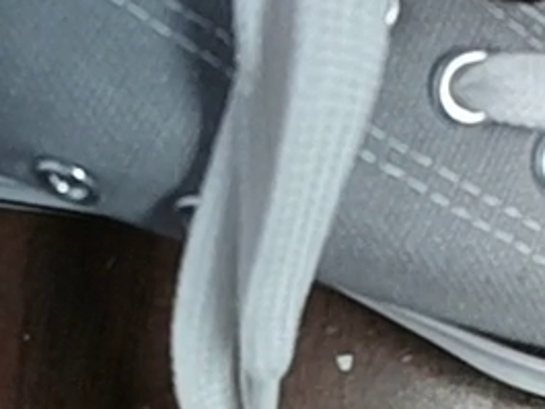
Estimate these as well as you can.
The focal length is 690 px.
Operator: Calculate the distance from pixel x=95, y=280 to pixel x=465, y=167. (Unit: inches)
Robot: 2.8in
Operator: What's the distance from my viewpoint to pixel x=519, y=58? (Unit: inches)
Robot: 3.1in
Operator: In terms of depth, which comes first from the camera: pixel x=95, y=280 or pixel x=465, y=167?
Robot: pixel x=465, y=167
Operator: I'd like to know the distance between pixel x=404, y=56 and pixel x=151, y=327. (Unit: inches)
Robot: 2.7in
Operator: Please determine how far apart pixel x=371, y=66 and pixel x=439, y=7 are. (Unit: inches)
Robot: 0.8in
Operator: distance from camera to pixel x=439, y=7? (Unit: inches)
Robot: 3.0in
Operator: I need to know if pixel x=404, y=56 is closer than 4in to the camera.
Robot: yes
Operator: How far away from the viewer does pixel x=151, y=327 sit? (Unit: inches)
Robot: 4.7in
